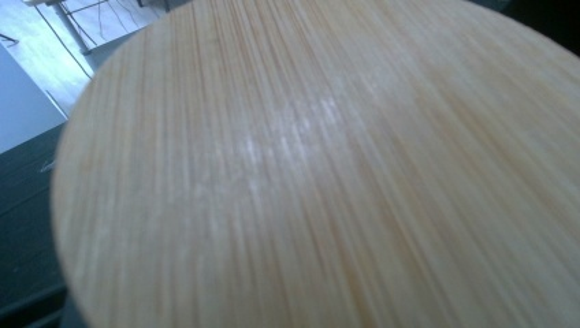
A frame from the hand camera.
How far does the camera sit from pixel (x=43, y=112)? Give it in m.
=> 1.72
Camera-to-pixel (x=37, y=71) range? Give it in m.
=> 2.10
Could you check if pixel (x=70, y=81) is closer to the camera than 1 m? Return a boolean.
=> false
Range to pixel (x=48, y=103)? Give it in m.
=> 1.77
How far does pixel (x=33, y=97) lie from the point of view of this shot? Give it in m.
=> 1.72
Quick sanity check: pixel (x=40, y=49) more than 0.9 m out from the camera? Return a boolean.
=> true
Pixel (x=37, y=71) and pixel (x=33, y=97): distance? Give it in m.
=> 0.56
